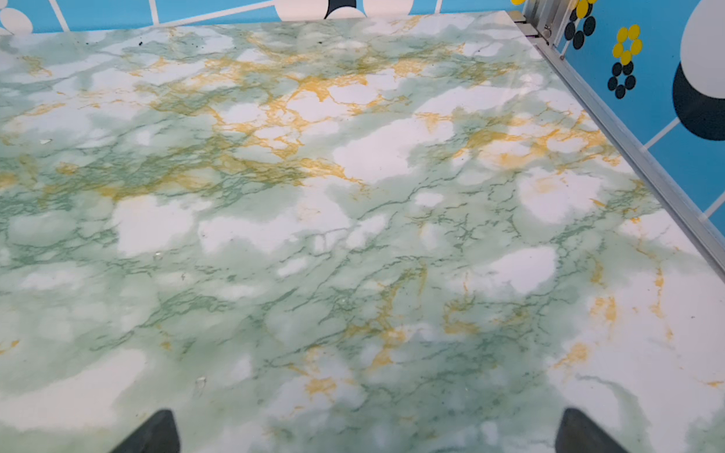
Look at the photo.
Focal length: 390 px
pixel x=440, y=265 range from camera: 211 millimeters.
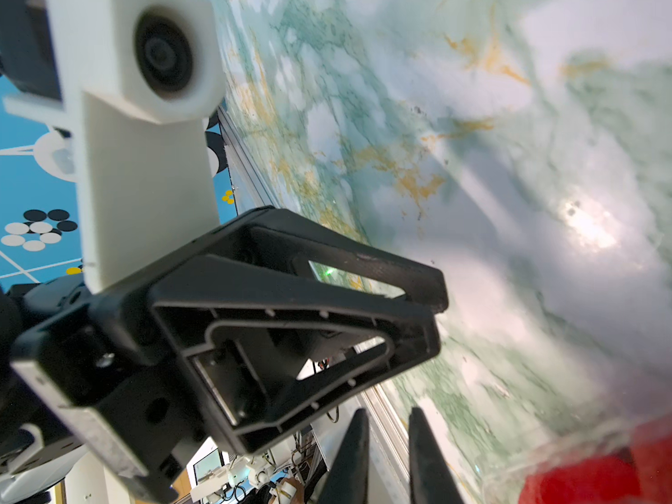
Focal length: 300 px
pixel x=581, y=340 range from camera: 78 millimeters.
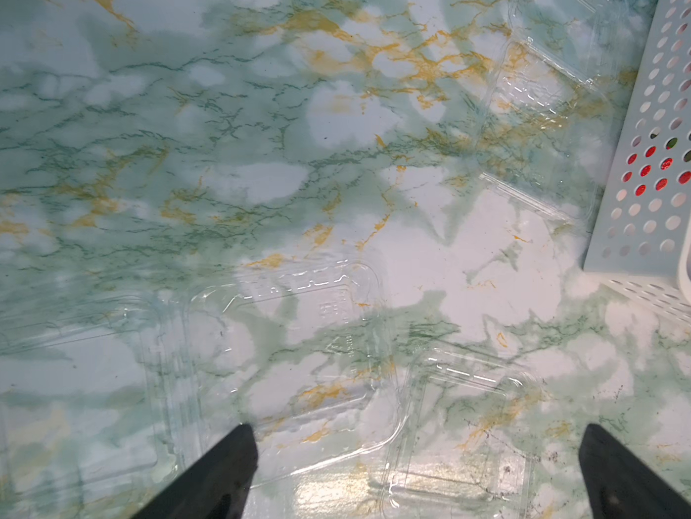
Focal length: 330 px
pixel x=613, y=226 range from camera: 214 millimeters.
